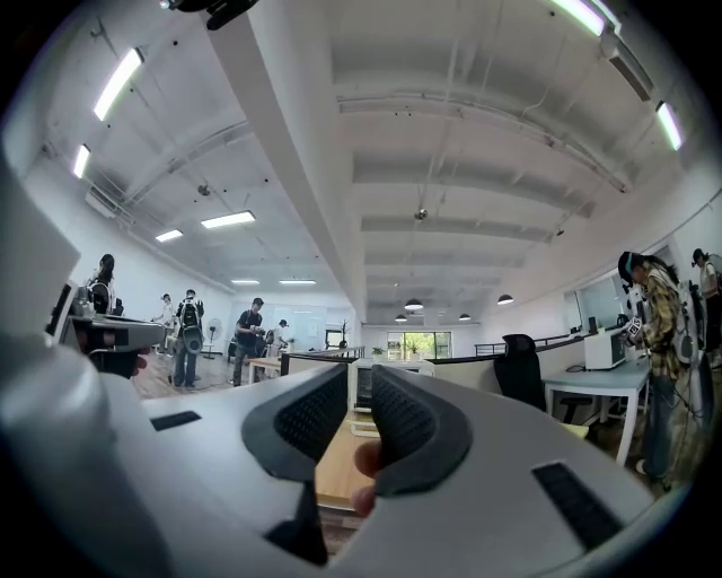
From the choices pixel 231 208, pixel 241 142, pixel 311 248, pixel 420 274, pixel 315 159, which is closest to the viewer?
pixel 315 159

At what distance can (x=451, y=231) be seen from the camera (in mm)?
3606

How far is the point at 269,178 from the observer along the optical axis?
8.192 feet

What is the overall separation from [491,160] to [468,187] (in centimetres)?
57.9

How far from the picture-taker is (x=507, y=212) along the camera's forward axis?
9.632 ft

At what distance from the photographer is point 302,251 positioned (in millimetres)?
4778

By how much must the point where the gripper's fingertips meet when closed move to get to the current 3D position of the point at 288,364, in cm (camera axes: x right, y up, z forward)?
(-50.0, -50.4, 96.4)

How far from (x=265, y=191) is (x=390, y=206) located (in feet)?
8.005

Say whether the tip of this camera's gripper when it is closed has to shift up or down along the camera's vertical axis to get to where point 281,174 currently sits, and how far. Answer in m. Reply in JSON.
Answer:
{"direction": "up", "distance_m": 0.793}

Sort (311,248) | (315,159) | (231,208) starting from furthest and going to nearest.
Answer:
(311,248), (231,208), (315,159)

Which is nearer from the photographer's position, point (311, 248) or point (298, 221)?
point (298, 221)

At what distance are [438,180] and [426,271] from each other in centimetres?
335.4

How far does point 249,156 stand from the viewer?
2.026 meters

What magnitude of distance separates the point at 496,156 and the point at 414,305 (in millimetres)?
3791

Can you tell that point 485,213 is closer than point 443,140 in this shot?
No

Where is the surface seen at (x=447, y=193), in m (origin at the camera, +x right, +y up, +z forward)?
(1.604, 1.686, 2.771)

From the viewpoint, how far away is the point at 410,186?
268.6cm

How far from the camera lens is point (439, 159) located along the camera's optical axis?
2.100m

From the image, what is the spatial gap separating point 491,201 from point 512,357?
10.837 ft

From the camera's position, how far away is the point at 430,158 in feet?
6.987

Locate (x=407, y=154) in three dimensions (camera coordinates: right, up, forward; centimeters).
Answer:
(68.6, 191.4, 211.5)

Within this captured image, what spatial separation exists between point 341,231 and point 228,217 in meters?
1.876

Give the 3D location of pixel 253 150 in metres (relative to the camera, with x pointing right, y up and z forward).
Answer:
(-1.644, 2.032, 1.946)

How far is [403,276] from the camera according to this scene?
555.3 centimetres

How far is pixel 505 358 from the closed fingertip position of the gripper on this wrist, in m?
1.282

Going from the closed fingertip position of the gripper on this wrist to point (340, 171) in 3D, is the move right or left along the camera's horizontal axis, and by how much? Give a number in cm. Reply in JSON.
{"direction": "left", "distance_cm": 24.3}

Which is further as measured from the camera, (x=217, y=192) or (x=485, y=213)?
(x=485, y=213)
